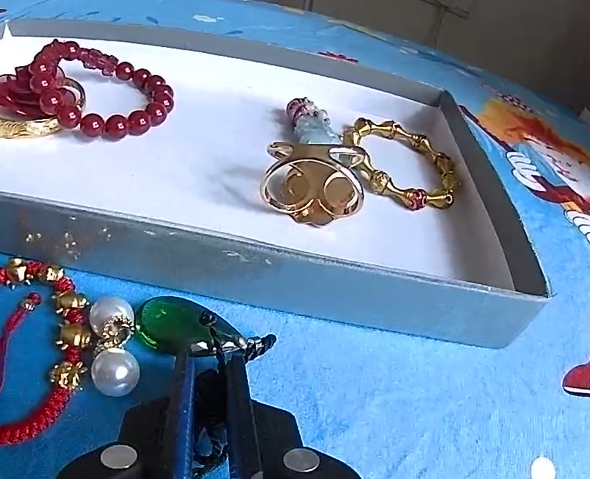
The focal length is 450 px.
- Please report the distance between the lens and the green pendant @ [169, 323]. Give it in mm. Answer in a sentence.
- The estimated depth of the green pendant @ [169, 323] from the camera is 132 millimetres.
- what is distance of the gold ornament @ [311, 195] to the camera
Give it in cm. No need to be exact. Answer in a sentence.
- From the viewpoint of this photo, the gold ornament @ [311, 195] is 19 centimetres away.
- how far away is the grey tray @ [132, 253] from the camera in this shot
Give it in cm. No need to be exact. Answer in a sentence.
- Along the camera's viewing axis, the grey tray @ [132, 253] is 13 centimetres out.
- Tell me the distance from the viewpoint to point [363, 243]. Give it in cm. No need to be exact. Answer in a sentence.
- Relative to the camera, point [363, 243] sits at a depth of 19 centimetres.
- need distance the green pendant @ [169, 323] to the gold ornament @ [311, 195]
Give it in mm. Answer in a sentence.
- distance from the green pendant @ [169, 323] to the gold ornament @ [311, 195] is roughly 82 millimetres
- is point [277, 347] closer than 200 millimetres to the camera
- yes
